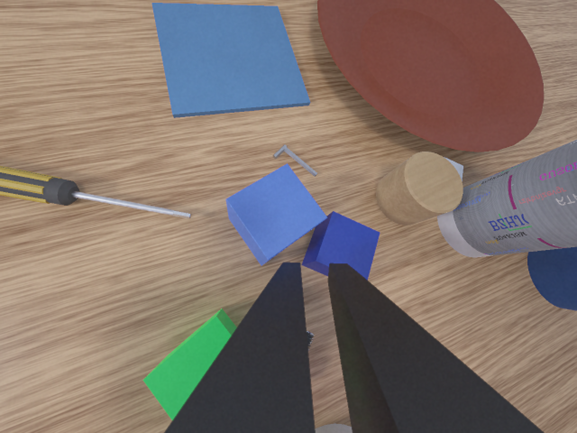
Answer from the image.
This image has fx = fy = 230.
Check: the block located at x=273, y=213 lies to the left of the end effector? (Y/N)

Y.

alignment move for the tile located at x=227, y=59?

6.3 centimeters to the left, then 10.9 centimeters up.

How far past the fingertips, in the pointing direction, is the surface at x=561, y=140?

Roughly 18.7 centimeters.

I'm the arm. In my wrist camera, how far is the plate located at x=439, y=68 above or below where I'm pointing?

11.4 centimeters up.

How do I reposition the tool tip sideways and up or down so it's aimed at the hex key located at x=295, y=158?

0.8 centimeters to the left, then 3.5 centimeters up.

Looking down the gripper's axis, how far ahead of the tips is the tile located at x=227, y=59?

Roughly 13.7 centimeters.

